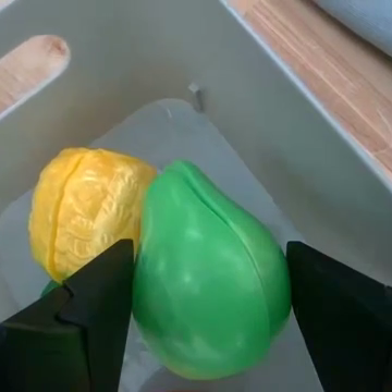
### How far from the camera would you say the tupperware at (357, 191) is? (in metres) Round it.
roughly 0.09 metres

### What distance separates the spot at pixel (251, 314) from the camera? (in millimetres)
roughly 89 millimetres

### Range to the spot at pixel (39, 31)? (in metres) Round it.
roughly 0.10 metres

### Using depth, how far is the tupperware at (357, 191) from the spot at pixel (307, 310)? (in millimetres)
roughly 34 millimetres

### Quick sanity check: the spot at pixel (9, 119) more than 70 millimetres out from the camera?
yes

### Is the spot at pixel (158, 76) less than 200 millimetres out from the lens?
yes

